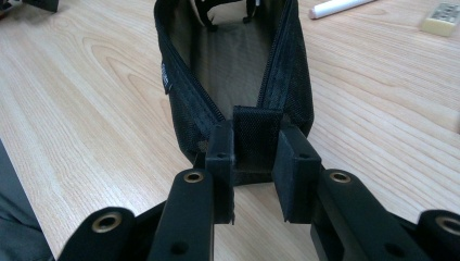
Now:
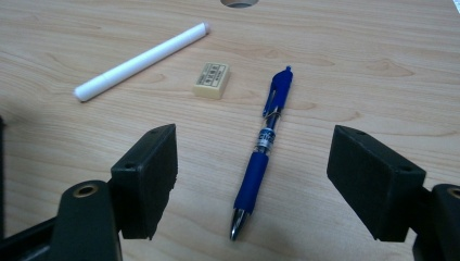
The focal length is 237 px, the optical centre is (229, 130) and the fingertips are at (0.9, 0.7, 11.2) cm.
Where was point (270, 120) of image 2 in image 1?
out of view
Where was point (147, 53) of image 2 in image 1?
out of view
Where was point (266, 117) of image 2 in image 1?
out of view
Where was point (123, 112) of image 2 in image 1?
[349, 32]
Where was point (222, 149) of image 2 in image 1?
[450, 74]
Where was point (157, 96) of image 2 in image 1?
[380, 25]
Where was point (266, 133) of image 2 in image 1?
out of view
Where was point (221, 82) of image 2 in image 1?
[459, 19]
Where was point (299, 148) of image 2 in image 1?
out of view
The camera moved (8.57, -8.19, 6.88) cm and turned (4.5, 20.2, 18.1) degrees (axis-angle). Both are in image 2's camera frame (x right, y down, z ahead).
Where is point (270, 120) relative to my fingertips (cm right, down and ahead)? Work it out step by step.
Match in image 1: out of view, so can't triangulate
Depth by eye ≈ 16.9 cm
Right of the camera = (x - centre x) · depth / focal length = (270 - 229) · 16.9 / 237 = 2.9 cm
Down from the camera = (y - centre y) · depth / focal length = (120 - 130) · 16.9 / 237 = -0.7 cm
Offset = (right, down, depth) - fingertips = (2.9, -0.7, 16.9) - (0.9, 0.7, 11.2) = (2.0, -1.4, 5.7) cm
Between the fingers? no
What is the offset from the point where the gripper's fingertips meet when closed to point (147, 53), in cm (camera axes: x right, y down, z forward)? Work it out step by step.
Match in image 1: out of view, so can't triangulate
Depth by eye ≈ 22.0 cm
Right of the camera = (x - centre x) · depth / focal length = (147 - 229) · 22.0 / 237 = -7.6 cm
Down from the camera = (y - centre y) · depth / focal length = (53 - 130) · 22.0 / 237 = -7.1 cm
Offset = (right, down, depth) - fingertips = (-7.6, -7.1, 22.0) - (0.9, 0.7, 11.2) = (-8.5, -7.8, 10.8) cm
Between the fingers? no
